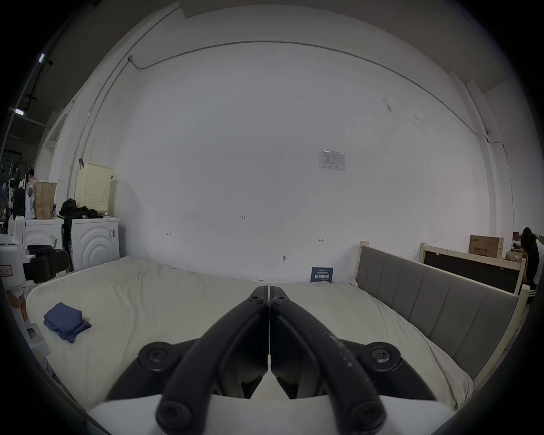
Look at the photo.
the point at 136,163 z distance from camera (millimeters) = 1188
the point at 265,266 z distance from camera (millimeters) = 1170
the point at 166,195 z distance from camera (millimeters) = 1183
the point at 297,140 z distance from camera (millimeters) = 1175
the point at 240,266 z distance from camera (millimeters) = 1170
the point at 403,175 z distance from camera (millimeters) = 1164
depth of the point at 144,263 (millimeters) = 1006
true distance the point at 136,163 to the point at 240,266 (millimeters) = 1462
